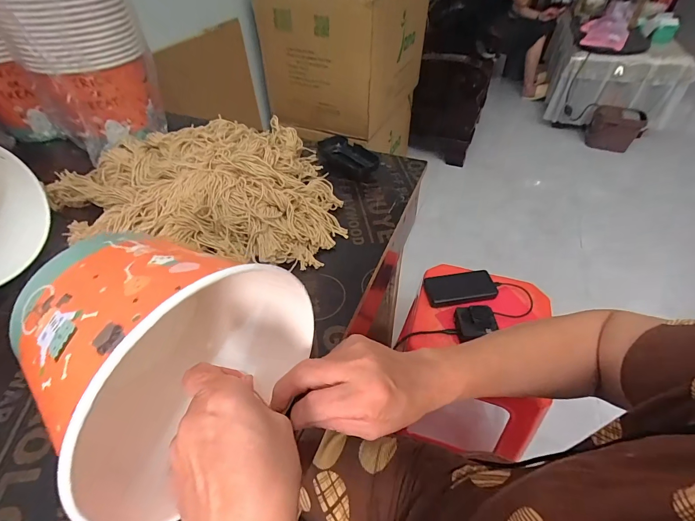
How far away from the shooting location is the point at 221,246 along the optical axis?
0.410 metres

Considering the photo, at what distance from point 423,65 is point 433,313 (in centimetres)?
177.4

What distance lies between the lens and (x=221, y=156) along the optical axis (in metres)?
0.435

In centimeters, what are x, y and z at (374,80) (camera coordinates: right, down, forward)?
(11.7, -76.9, 146.2)

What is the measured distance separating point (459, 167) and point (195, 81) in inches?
66.33

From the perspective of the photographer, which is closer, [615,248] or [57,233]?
[57,233]

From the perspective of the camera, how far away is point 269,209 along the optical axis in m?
0.406

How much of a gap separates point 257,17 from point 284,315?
43.89 inches

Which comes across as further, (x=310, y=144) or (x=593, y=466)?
(x=310, y=144)

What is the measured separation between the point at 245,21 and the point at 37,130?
0.780m

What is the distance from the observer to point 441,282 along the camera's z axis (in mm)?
816

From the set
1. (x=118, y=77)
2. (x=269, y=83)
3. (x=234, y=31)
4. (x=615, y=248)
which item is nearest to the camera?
(x=118, y=77)

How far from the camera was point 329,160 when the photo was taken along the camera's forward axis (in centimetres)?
53.5

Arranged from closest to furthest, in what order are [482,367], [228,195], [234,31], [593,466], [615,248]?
[593,466] < [482,367] < [228,195] < [234,31] < [615,248]

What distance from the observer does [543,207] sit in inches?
89.00

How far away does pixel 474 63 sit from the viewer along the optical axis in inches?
83.54

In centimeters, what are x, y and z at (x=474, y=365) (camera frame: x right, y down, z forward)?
(11.5, 9.4, 30.8)

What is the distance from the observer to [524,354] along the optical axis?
0.324 m

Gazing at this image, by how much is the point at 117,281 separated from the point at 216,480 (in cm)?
12.1

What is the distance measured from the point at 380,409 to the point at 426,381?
59mm

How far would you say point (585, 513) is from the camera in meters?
0.213

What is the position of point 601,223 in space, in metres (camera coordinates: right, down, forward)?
(1.627, -0.241, 2.196)

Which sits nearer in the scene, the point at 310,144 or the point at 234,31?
the point at 310,144
